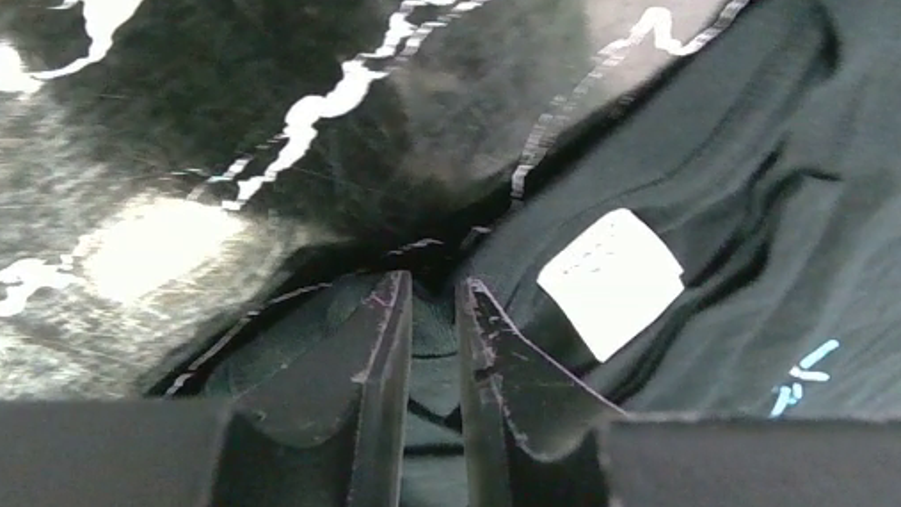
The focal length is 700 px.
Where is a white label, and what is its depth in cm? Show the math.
Location: (613, 278)
Edges: (569, 318), (662, 240)
Size in pixels = √((662 − 569)² + (318 − 240)²) = 121 px
Physical size ≈ 3.3 cm
Distance = focal length × physical size / size in pixels = 700 × 3.3 / 121 = 19.1 cm
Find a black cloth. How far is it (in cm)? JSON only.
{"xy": [816, 162], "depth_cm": 19.8}
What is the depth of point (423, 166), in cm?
14.4
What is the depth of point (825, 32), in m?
0.168
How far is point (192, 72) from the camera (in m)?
0.110
